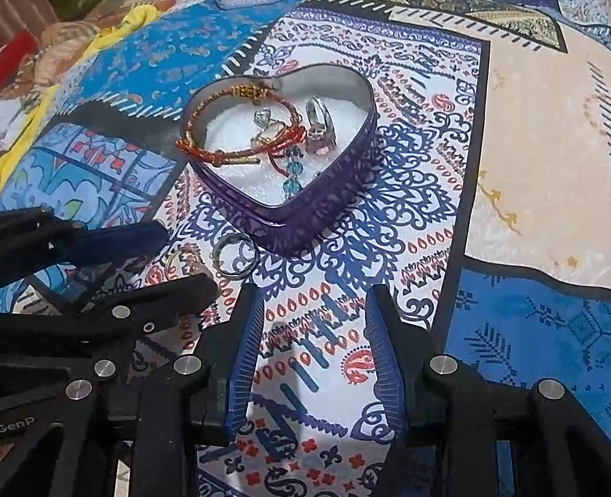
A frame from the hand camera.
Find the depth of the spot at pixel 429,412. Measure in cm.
7.0
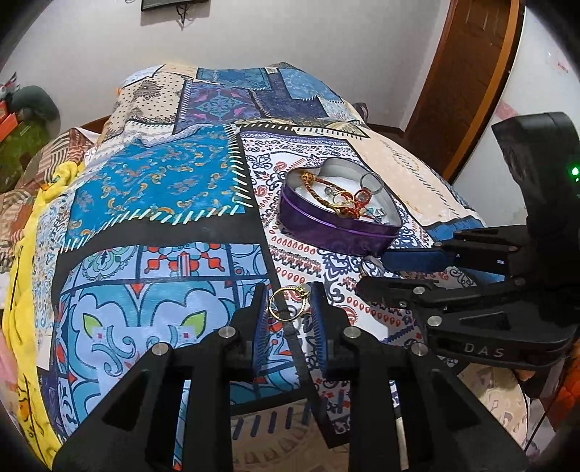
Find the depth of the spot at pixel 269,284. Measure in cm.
15.6
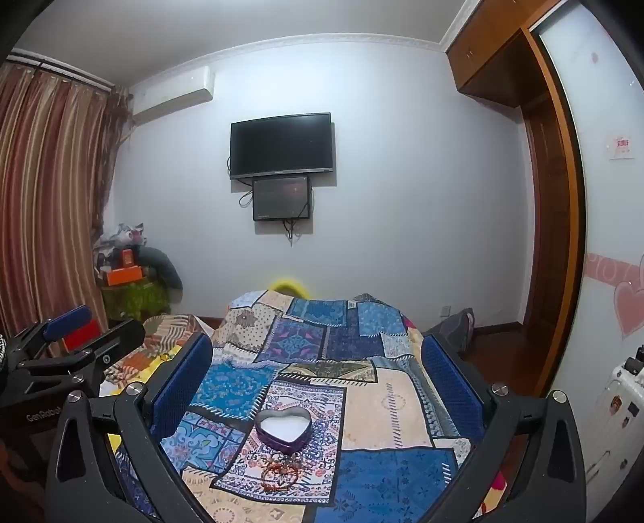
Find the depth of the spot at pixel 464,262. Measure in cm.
170.1
